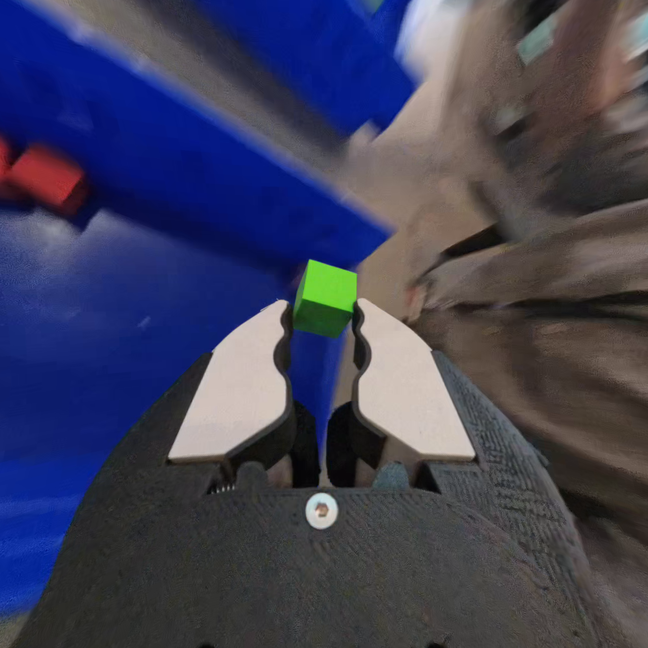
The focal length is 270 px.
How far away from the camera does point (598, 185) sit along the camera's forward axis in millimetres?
356

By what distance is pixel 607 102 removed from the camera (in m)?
0.321

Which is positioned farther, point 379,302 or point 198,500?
point 379,302

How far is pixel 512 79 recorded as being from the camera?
6.885ft

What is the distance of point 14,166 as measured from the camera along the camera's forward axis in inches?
5.89

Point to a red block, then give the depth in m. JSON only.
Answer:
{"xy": [45, 182], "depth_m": 0.156}

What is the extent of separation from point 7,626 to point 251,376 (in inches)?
9.48

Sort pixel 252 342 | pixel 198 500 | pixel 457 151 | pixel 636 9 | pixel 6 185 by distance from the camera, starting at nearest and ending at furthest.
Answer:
pixel 198 500, pixel 252 342, pixel 6 185, pixel 636 9, pixel 457 151

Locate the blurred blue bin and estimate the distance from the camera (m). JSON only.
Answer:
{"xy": [147, 350], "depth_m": 0.203}

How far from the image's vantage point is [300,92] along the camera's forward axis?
0.914 feet

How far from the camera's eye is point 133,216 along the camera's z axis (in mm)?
200

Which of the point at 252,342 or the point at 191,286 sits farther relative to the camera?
the point at 191,286

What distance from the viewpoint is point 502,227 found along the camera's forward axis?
0.543 meters

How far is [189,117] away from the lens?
0.449 feet

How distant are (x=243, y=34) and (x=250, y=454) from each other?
1.133ft

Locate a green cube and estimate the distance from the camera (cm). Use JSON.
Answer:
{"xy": [324, 298], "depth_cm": 12.4}

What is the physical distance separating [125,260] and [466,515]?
0.239 meters

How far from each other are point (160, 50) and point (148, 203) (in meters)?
0.123

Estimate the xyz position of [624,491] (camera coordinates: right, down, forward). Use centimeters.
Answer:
(28.4, 15.8, 25.6)

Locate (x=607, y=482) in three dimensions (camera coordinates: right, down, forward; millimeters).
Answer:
(278, 155, 266)
